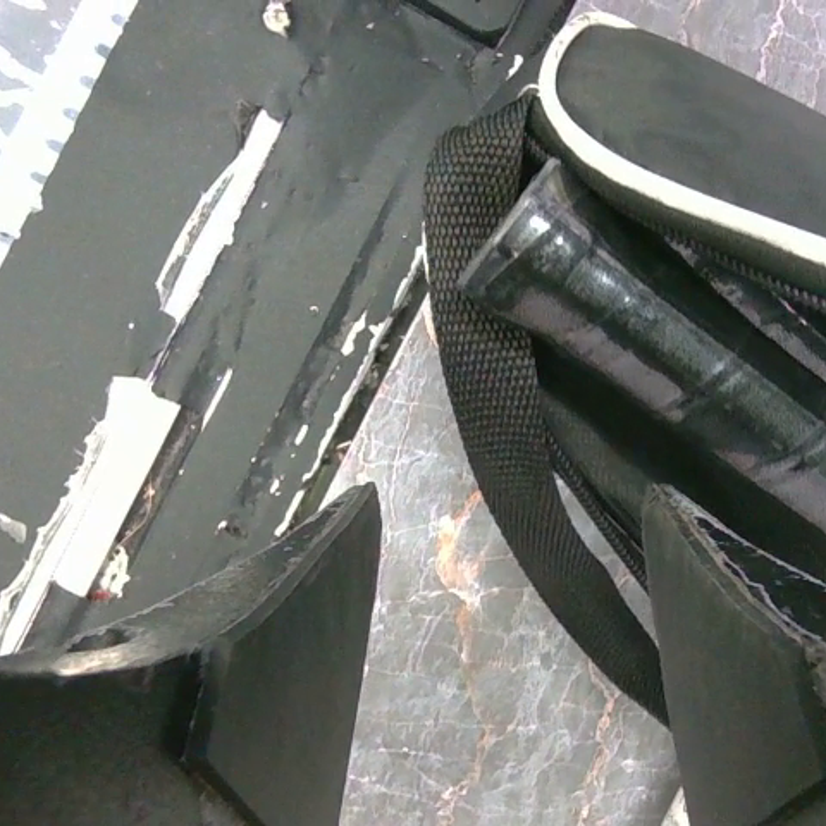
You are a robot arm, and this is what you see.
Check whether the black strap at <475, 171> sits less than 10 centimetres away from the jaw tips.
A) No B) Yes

B

